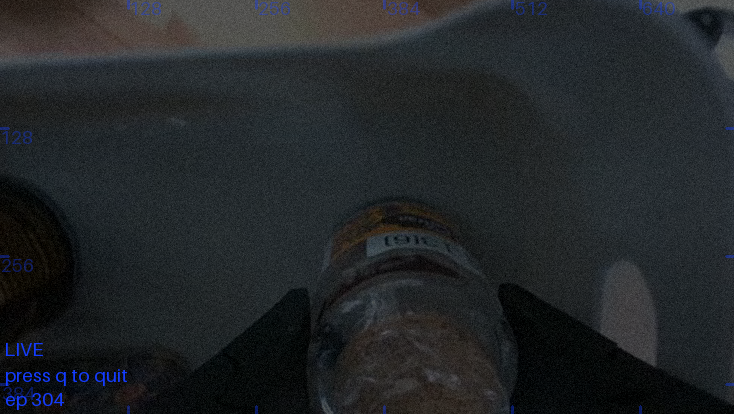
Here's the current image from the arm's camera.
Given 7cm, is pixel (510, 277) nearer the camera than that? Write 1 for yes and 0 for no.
0

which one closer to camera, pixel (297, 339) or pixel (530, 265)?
Pixel (297, 339).

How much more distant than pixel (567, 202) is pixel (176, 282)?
2.2cm.

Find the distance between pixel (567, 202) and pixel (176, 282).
11.3cm.

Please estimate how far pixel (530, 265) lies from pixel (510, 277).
0.7cm.

